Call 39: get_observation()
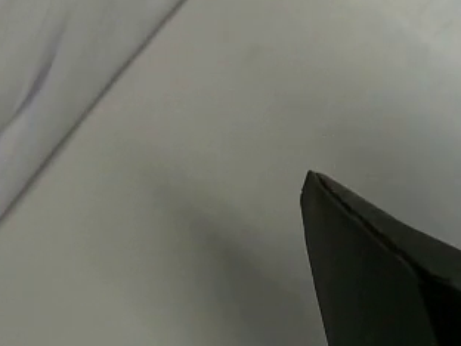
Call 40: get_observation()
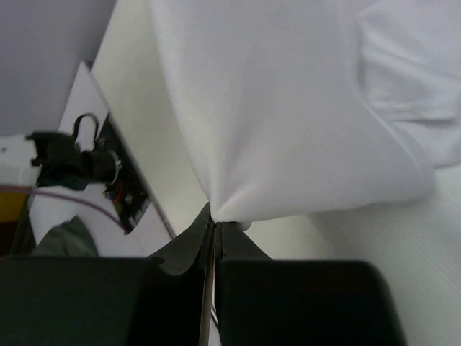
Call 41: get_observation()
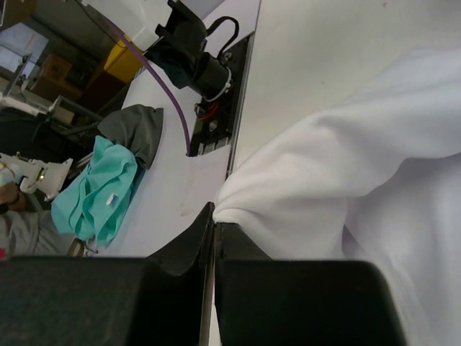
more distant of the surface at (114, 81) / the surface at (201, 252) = surface at (114, 81)
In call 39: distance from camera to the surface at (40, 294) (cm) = 34
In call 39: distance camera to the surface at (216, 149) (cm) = 29
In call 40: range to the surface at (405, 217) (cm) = 24
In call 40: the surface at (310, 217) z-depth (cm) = 29
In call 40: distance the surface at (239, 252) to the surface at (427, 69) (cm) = 24
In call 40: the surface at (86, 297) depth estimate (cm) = 3
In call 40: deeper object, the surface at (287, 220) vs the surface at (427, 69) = surface at (287, 220)
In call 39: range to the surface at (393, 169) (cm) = 27
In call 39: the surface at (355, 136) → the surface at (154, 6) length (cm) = 12
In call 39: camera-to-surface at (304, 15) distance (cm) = 27
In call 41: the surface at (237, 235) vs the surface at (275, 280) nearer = surface at (275, 280)
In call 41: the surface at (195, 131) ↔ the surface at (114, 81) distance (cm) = 418
